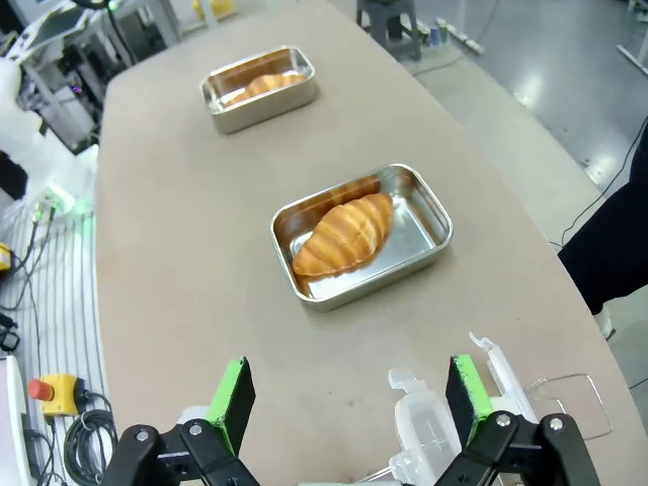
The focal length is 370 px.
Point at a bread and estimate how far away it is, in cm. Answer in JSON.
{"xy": [351, 232], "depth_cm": 40.8}
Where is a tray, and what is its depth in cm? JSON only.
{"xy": [421, 227], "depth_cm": 44.5}
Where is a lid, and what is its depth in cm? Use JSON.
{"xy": [430, 430], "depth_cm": 33.4}
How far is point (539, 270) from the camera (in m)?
0.395
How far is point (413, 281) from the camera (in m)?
0.413
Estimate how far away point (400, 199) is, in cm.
46.7
